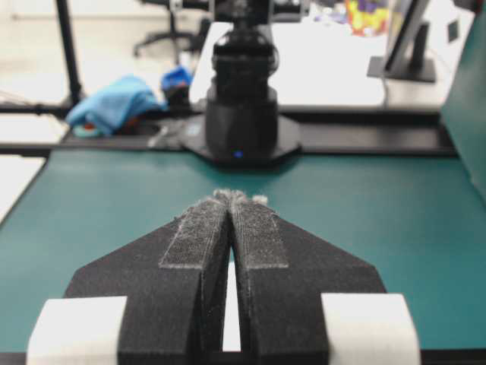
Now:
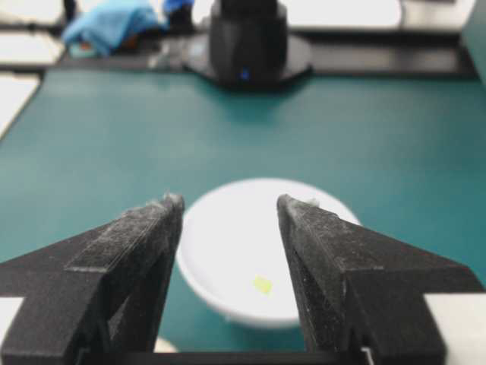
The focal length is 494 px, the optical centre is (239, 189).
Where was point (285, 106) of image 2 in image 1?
[276, 183]
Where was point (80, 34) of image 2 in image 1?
[84, 116]
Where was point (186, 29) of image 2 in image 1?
[184, 109]
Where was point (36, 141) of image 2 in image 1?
[40, 218]
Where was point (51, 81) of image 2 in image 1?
[56, 160]
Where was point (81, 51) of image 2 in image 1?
[85, 131]
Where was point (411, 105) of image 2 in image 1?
[395, 182]
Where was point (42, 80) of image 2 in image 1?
[47, 159]
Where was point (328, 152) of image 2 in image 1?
[317, 229]
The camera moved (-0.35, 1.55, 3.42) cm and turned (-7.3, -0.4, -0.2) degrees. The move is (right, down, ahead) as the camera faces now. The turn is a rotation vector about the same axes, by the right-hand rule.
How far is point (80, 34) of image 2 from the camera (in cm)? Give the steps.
Match in image 1: (84, 116)
Lens distortion: small
Corrected for the turn = (84, 116) rotated by (7.3, 0.4, 0.2) degrees = (84, 50)
Parallax in y = 50 - 34 = 16 px
Pixels from centre = 50 - 189 = -139 px
Depth = (focal length * move down - pixels from centre * move ahead) / parallax = (494 * 1.55 - (-139) * 3.42) / 16 = (765.7 - (-475.38)) / 16 = 1241.08 / 16 = 77.6 cm
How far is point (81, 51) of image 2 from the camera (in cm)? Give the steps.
Match in image 1: (85, 131)
Lens distortion: small
Corrected for the turn = (85, 131) rotated by (7.3, 0.4, 0.2) degrees = (86, 66)
Parallax in y = 66 - 51 = 15 px
Pixels from centre = 66 - 189 = -123 px
Depth = (focal length * move down - pixels from centre * move ahead) / parallax = (494 * 1.55 - (-123) * 3.42) / 15 = (765.7 - (-420.66)) / 15 = 1186.36 / 15 = 79.1 cm
